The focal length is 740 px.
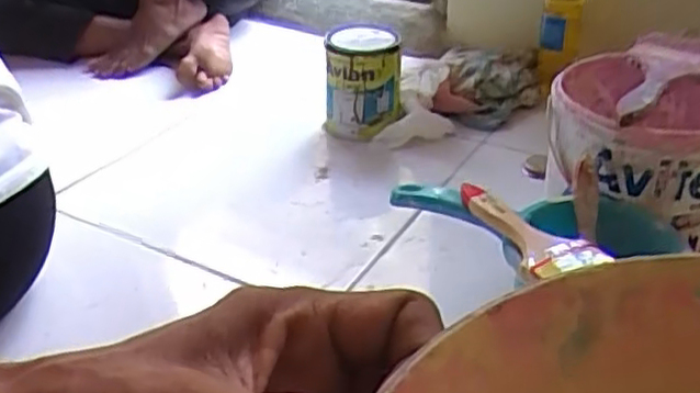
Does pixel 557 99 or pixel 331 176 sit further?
pixel 331 176

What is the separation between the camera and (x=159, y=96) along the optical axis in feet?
3.845

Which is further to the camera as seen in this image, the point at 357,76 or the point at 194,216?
the point at 194,216

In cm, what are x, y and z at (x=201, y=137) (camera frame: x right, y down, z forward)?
(-22.9, -9.0, 114.4)

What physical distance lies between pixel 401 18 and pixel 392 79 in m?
0.350

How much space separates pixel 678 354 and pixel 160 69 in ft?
3.620

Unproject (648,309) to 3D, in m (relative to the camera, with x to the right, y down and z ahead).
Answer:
(0.073, 0.028, 0.182)

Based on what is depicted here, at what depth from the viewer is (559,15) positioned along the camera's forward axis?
1025 millimetres

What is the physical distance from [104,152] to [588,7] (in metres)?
0.818

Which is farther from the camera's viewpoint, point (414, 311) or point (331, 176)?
point (331, 176)

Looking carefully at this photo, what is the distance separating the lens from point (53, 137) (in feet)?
4.290

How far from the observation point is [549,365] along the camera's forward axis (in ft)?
0.630

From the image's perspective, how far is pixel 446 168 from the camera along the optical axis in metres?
0.940

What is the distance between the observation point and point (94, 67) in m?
1.251

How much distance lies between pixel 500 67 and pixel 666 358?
0.908 m

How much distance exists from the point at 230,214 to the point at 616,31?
0.644 metres

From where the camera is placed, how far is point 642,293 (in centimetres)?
17.7

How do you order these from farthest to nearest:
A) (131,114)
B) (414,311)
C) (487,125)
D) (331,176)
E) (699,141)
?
(131,114) > (487,125) > (331,176) > (699,141) > (414,311)

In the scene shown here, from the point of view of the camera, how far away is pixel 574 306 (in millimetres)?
179

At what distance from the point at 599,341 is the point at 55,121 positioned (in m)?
1.261

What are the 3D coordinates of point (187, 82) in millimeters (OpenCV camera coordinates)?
(-260, -181, 1187)

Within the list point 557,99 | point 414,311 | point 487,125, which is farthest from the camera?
point 487,125

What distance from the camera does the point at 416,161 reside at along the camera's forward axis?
3.175ft
